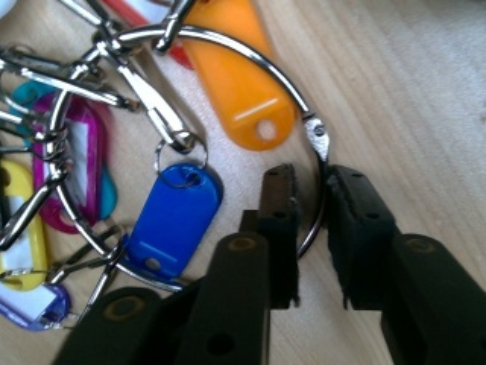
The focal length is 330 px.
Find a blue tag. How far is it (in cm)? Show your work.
Position in the image: (175, 218)
Opposite edges: (144, 203), (204, 233)
Size in pixels = sqrt((204 - 144)^2 + (233 - 203)^2) = 67 px
Actual size ≈ 2.2 cm
Distance = focal length * actual size / size in pixels = 330 * 2.2 / 67 = 10.8 cm
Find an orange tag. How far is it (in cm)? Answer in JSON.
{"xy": [243, 84], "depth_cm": 9.3}
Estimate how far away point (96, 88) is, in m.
0.094
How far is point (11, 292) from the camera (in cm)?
12.6
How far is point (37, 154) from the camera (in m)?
0.102
